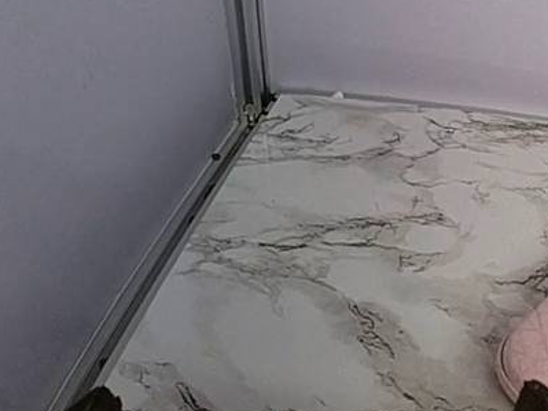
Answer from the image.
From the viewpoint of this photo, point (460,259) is 0.273 meters away.
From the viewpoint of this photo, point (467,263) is 0.270 meters away.
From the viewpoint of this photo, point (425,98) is 0.459 meters away.
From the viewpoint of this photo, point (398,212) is 0.313 meters away.
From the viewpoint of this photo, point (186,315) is 0.263 meters away.
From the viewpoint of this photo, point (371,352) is 0.232 meters away.
